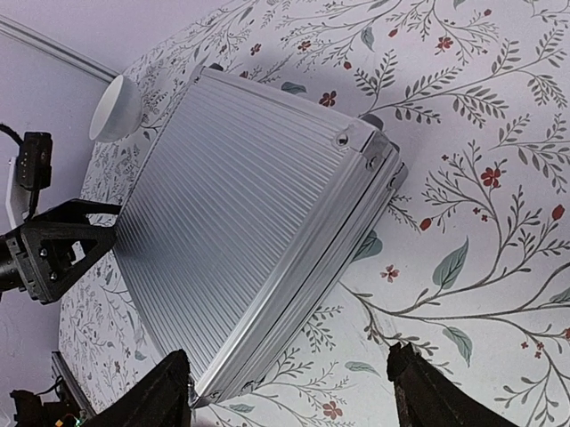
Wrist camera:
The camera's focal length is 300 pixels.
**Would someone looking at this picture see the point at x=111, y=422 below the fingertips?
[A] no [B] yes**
[B] yes

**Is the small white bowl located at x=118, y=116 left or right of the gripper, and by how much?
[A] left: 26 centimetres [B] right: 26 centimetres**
[A] left: 26 centimetres

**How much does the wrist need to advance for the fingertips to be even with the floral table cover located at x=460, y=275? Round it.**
6 centimetres.

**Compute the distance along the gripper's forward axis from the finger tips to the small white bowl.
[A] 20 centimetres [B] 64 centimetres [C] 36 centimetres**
[C] 36 centimetres

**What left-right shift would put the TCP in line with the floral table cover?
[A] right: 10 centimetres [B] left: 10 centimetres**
[A] right: 10 centimetres

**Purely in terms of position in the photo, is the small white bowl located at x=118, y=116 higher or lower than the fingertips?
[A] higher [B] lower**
[A] higher

